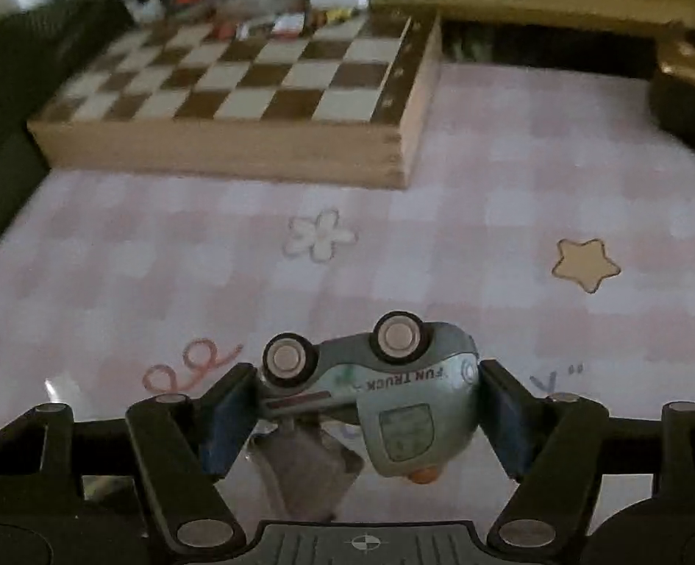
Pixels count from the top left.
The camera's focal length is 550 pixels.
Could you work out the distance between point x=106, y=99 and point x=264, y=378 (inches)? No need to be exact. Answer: About 12 inches.
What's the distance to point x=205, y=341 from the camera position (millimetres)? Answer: The depth is 268 millimetres.
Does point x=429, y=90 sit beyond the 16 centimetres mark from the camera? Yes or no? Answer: Yes
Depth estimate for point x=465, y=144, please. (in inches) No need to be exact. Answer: About 13 inches.
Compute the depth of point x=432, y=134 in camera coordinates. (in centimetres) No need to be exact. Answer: Its depth is about 34 centimetres.
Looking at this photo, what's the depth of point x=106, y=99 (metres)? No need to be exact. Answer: 0.35 metres.
